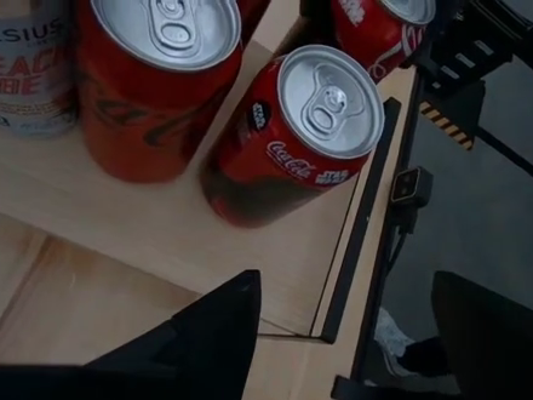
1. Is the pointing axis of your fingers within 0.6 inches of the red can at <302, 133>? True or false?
False
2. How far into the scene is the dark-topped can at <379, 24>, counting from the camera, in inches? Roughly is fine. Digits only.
7
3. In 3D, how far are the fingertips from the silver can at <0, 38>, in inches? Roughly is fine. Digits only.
6
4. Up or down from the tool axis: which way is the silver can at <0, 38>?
up
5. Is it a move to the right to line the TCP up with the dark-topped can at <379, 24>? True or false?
True
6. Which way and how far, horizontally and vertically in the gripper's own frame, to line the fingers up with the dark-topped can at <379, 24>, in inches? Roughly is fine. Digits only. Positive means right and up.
1, 3
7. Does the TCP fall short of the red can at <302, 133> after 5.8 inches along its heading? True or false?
False
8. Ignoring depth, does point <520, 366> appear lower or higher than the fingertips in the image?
Lower
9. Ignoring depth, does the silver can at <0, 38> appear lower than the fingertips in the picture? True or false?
False
